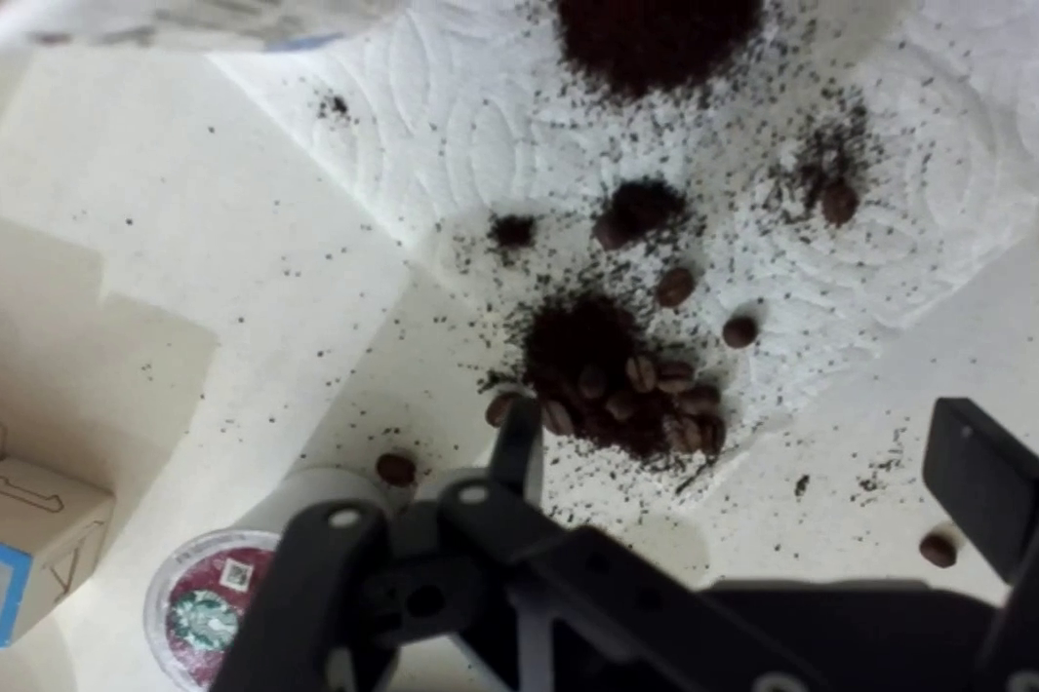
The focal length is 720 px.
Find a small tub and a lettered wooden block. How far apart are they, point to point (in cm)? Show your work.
Small tub: pixel (203, 619), depth ≈ 15.4 cm
Lettered wooden block: pixel (38, 532), depth ≈ 17.4 cm
Difference in the image plane ≈ 5.3 cm
Depth difference = 17.4 − 15.4 = 2.0 cm
Total distance = √(difference in the image plane² + depth difference²) = √(5.3² + 2.0²) = 5.7 cm
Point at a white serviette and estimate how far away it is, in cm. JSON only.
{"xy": [905, 234], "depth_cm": 17.6}
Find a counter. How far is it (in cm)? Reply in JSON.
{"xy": [290, 264], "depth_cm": 17.9}
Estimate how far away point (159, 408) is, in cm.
19.0
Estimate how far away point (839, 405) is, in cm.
18.9
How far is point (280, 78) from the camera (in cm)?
16.6
